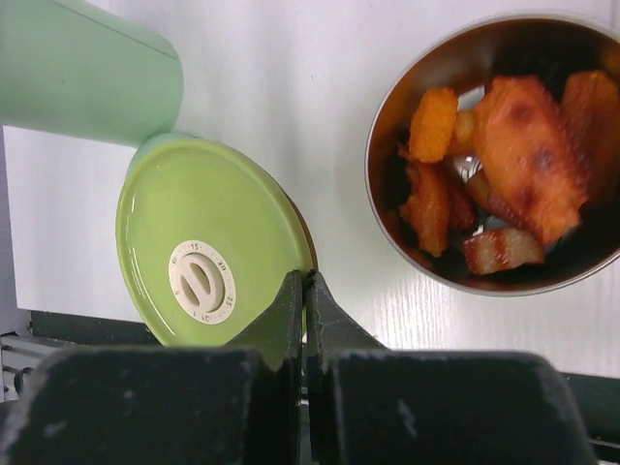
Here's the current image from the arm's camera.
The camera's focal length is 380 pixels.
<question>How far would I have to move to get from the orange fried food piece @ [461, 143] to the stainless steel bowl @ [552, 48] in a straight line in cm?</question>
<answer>Approx. 5.2 cm</answer>
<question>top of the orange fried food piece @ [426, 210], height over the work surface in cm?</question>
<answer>Approx. 4.5 cm</answer>
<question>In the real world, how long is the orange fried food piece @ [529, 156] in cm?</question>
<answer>Approx. 7.3 cm</answer>
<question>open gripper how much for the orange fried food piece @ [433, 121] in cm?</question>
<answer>Approx. 2.0 cm</answer>
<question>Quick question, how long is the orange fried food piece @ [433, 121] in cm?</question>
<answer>Approx. 3.6 cm</answer>
